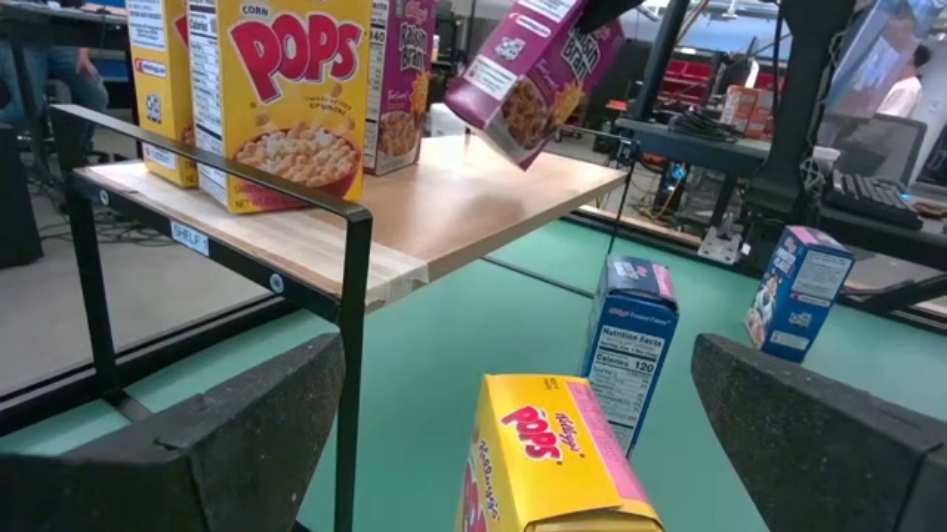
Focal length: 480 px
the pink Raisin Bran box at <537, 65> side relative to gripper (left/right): right
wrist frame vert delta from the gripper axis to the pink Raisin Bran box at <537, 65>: 75 mm up
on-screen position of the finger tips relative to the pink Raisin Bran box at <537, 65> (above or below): below
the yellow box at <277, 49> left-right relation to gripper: left
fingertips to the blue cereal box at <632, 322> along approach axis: 152 mm
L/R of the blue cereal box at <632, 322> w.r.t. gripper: right
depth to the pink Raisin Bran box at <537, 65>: 295 mm
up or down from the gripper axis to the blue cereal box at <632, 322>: down
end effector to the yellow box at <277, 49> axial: 131 mm
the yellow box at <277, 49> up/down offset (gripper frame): 76 mm up
